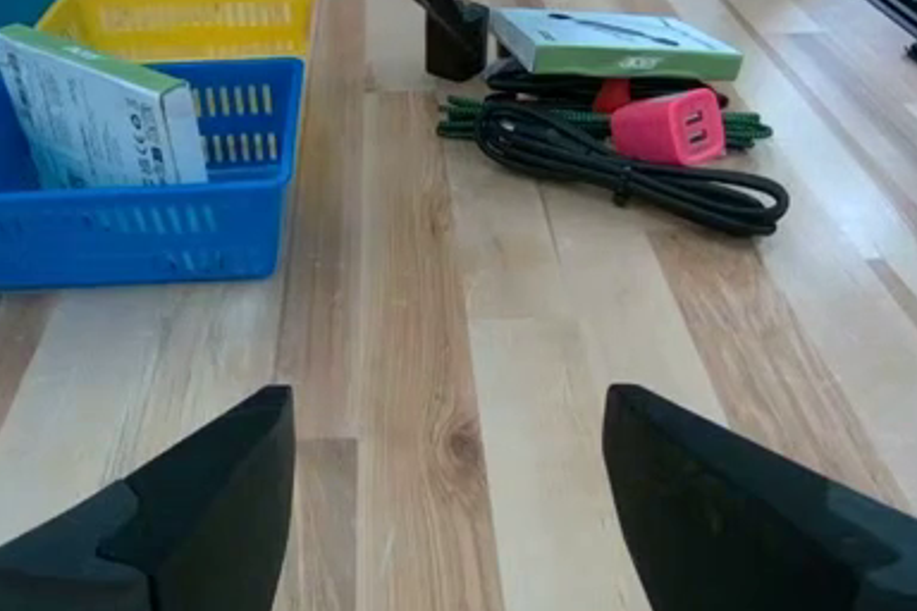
Suppose you trimmed away the left half of the picture. Would most of the small blue basket seen at (108,235) remain? -> no
To drag the small blue basket seen at (108,235) toward the middle of the image, which side of it do you hold, left or right? -> right
